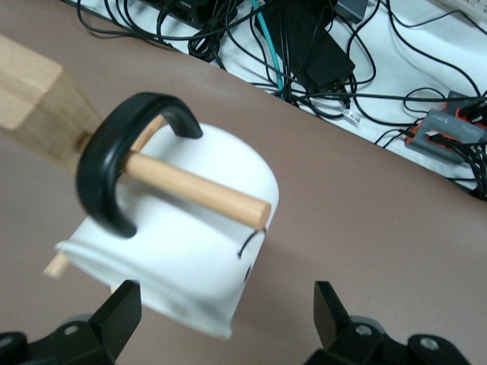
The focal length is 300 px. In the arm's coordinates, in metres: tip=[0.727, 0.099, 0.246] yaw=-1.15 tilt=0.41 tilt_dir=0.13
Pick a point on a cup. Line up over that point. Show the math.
Cup: at (197, 251)
Where the gripper would land: (227, 297)
Offset right in the picture ≈ -0.016 m
Offset up in the picture ≈ 0.021 m
Picture right, in the arm's axes = (cos(yaw), sin(yaw)) = (cos(-1.15), sin(-1.15)) = (0.408, -0.913)
Picture up, in the arm's axes = (-sin(yaw), cos(yaw)) = (0.913, 0.408)
Move = offset right × picture right + offset up × picture up = -0.016 × (0.408, -0.913) + 0.021 × (0.913, 0.408) = (0.013, 0.023) m
Target = tip + move = (0.727, 0.099) + (0.013, 0.023) = (0.740, 0.122) m
Length of the move = √(0.013² + 0.023²) = 0.026 m
Lined up before the move (within 0.02 m)? 0.026 ≥ 0.02, so no
